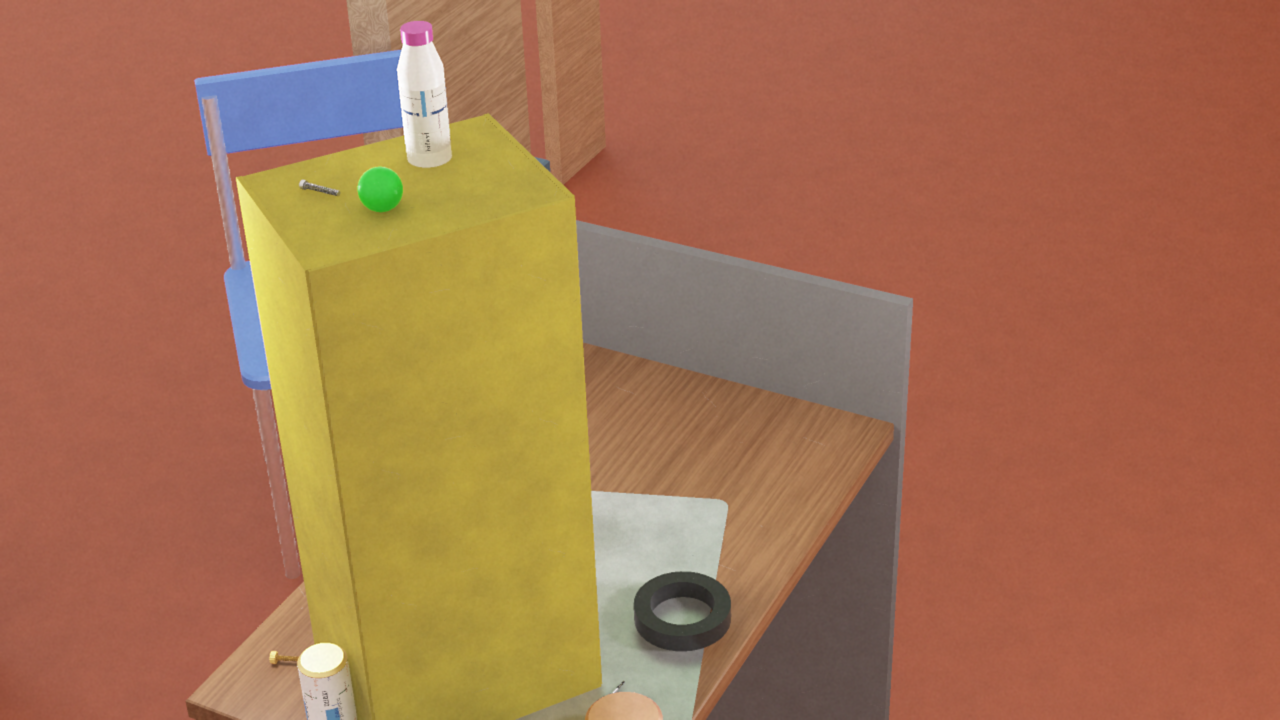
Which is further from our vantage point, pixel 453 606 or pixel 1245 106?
pixel 1245 106

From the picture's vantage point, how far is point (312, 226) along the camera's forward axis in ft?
5.892

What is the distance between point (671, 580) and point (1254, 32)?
3816 millimetres

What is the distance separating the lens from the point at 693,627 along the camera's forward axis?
222.0 cm

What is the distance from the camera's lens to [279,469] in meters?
3.461

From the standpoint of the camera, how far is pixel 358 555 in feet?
6.286

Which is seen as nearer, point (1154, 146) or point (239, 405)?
point (239, 405)

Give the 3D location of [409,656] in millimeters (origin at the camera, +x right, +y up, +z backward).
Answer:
(-243, -313, -2016)

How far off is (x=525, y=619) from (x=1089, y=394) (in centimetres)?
223.1

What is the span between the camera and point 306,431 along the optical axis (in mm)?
1923

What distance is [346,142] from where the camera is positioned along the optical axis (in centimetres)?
508.0

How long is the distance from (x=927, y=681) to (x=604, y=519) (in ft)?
3.611

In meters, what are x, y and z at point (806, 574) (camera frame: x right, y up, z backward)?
(0.244, -0.315, -2.805)

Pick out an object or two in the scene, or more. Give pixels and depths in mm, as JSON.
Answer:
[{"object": "ball", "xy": [380, 189], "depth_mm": 1786}]

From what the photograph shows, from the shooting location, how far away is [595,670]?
216.0cm

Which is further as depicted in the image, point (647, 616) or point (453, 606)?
point (647, 616)

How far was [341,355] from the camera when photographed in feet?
5.866

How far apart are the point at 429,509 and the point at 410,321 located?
0.737ft
